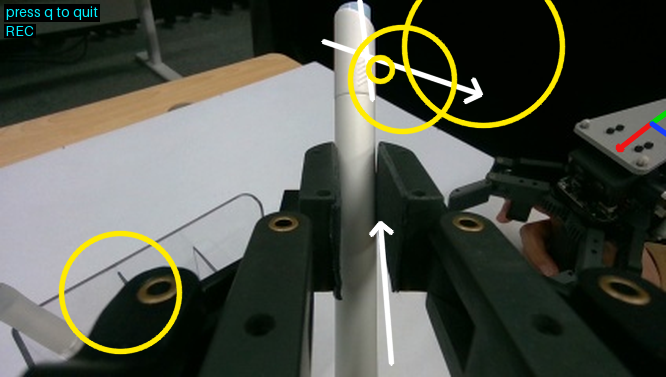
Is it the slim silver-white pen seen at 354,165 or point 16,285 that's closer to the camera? The slim silver-white pen seen at 354,165, I think.
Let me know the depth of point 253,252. About 62mm.
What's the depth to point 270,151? Depth: 412mm.
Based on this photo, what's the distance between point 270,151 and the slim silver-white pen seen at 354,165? roughly 333mm
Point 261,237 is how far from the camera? About 66mm.
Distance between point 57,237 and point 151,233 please Just about 73mm.
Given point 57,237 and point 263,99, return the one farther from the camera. Point 263,99 is further.
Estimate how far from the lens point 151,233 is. 302mm or so.
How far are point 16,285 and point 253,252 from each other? Around 298mm.
